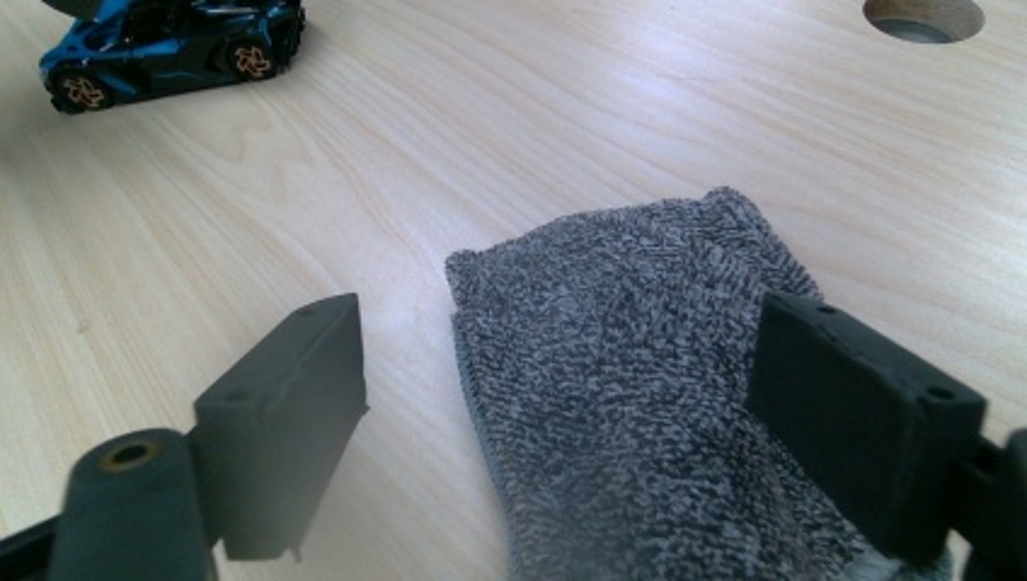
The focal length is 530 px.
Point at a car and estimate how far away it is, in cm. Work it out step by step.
Position in the image: (170, 39)
Edge pixels: (42, 56), (294, 56)
Size in pixels = 294 - 42 = 252 px
Actual size ~ 12.3 cm
Depth = focal length * actual size / size in pixels = 530 * 12.3 / 252 = 25.9 cm
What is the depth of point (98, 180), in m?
0.25
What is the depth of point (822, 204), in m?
0.19
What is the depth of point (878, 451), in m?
0.07
